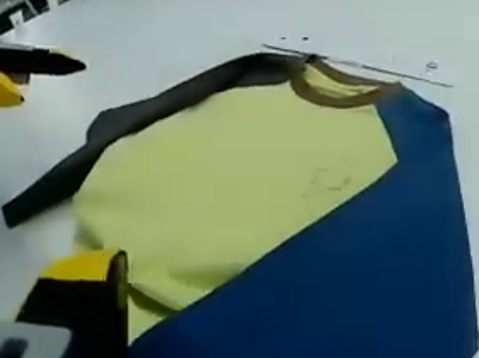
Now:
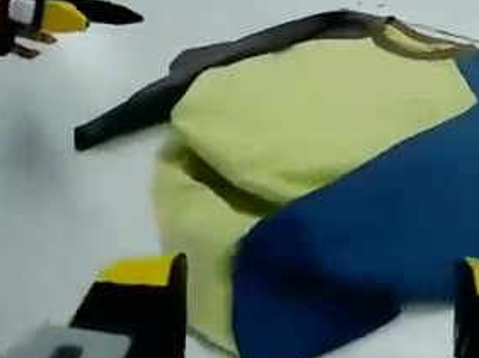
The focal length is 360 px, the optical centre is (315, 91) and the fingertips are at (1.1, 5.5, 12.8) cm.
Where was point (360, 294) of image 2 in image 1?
out of view
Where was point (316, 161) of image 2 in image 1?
[215, 253]
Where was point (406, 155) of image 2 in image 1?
[315, 238]
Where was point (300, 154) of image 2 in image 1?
[199, 246]
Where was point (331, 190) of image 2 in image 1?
[230, 287]
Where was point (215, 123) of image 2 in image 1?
[113, 212]
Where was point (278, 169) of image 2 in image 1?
[173, 268]
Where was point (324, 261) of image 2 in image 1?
out of view
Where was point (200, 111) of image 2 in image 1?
[99, 197]
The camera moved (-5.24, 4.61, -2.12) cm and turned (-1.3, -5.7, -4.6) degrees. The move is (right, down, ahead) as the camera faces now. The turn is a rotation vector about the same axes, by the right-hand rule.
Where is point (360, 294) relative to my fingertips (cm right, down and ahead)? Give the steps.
Match in image 1: out of view, so can't triangulate
Depth ≈ 14.8 cm
Right of the camera ≈ 2.1 cm
Down from the camera ≈ 9.4 cm
Offset = (right, down, depth) - fingertips = (2.1, 9.4, 14.8) - (1.1, 5.5, 12.8) = (1.0, 3.9, 2.0) cm
Between the fingers? no
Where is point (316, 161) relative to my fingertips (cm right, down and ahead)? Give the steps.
Match in image 1: (215, 253)
Lens distortion: too large to triangulate
Depth ≈ 21.6 cm
Right of the camera = (x - centre x) × depth / focal length = (316 - 315) × 21.6 / 360 = 0.1 cm
Down from the camera = (y - centre y) × depth / focal length = (161 - 91) × 21.6 / 360 = 4.2 cm
Offset = (right, down, depth) - fingertips = (0.1, 4.2, 21.6) - (1.1, 5.5, 12.8) = (-1.0, -1.3, 8.8) cm
Between the fingers? no
